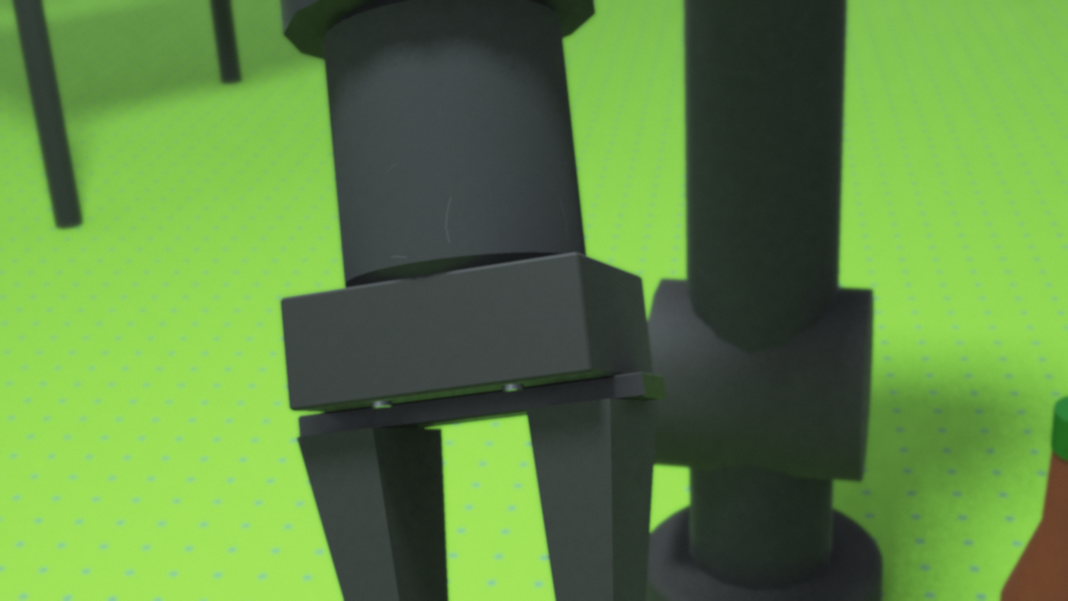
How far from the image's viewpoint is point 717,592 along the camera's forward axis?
0.85 metres

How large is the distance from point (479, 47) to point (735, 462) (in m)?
0.49

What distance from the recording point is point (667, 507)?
3.286 feet

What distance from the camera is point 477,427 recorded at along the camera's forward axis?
111.8 centimetres

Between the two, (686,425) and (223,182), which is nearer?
(686,425)

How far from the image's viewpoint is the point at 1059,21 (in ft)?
6.91

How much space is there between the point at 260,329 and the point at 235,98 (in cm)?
74.8

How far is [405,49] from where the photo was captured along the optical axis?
36.6 centimetres

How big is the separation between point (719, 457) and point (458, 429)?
33.7 cm

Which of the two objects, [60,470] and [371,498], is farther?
[60,470]

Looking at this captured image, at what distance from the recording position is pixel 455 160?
36.2 centimetres

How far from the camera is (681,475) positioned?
3.406 ft

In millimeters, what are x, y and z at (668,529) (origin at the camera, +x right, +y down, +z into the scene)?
(80, 136, 912)

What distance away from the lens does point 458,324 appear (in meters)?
0.36

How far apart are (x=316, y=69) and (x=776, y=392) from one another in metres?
1.41

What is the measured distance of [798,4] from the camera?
0.73 metres

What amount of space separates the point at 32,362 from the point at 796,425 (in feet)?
2.38

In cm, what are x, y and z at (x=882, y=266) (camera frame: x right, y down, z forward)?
(30.7, -3.0, 135.1)

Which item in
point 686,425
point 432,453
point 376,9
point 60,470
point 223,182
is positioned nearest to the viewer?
point 376,9

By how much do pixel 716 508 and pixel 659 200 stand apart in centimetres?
72.7

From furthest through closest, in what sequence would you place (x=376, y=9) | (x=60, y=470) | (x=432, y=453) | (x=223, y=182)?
(x=223, y=182) > (x=60, y=470) > (x=432, y=453) > (x=376, y=9)

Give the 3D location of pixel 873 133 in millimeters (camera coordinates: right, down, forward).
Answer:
(375, -184, 1697)
